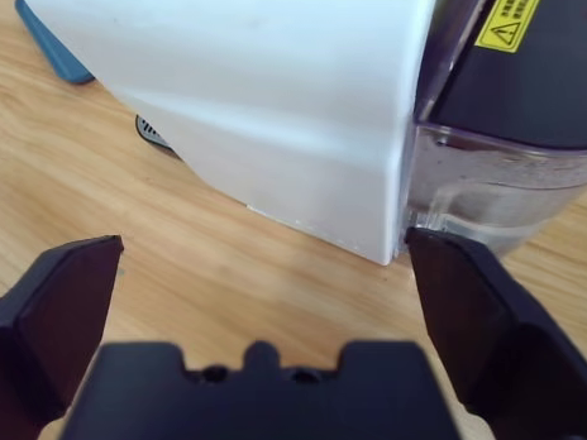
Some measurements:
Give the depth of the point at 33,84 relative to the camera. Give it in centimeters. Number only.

44.9

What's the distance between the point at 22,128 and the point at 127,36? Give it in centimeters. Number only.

36.0

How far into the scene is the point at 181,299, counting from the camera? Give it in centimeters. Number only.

30.3

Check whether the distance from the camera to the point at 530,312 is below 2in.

Nope.

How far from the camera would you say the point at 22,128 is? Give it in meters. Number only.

0.426

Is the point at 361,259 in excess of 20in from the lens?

Nope.

